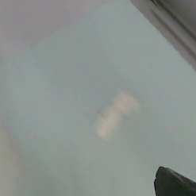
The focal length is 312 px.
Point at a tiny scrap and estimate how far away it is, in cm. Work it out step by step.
Position in the image: (117, 114)
Opposite edges: (96, 133), (133, 96)
Span in the image = sqrt((133 - 96)^2 + (133 - 96)^2) = 52 px
True span: about 8.6 cm
Depth = focal length * true span / span in the image = 312 * 8.6 / 52 = 51.6 cm
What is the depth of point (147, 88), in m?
0.510
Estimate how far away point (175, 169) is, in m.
0.445
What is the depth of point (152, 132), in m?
0.477
